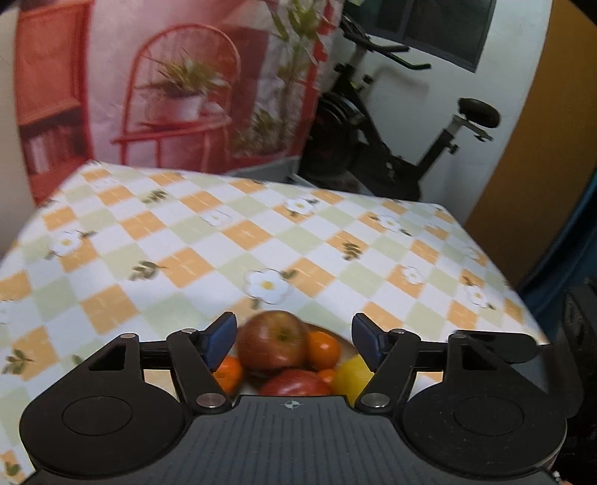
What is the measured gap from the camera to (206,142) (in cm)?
93.5

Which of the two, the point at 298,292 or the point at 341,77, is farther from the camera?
the point at 341,77

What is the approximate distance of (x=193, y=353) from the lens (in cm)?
8.5

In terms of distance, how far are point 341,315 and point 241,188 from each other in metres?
0.30

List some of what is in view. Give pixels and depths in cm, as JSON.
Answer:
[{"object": "red apple", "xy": [272, 343], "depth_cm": 21.7}, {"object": "printed backdrop", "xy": [179, 93], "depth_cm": 72.2}, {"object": "exercise bike", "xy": [367, 127], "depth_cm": 124.1}]

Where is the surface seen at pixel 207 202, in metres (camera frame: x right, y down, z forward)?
(-0.141, -0.082, 0.446)

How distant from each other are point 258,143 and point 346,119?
462 mm

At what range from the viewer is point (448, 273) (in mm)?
441

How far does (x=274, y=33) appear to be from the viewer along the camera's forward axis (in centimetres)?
80.8

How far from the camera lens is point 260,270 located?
0.36 m

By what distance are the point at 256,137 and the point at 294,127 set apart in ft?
0.79

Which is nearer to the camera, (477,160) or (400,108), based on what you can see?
(477,160)

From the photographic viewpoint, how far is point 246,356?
8.45 inches

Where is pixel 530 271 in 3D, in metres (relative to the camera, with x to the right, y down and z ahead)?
(0.836, 0.067, 0.713)

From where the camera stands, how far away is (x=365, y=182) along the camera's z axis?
1.41 meters

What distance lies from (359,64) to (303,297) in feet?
4.26

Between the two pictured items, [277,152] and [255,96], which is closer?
[255,96]

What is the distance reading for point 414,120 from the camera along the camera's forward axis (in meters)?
1.29
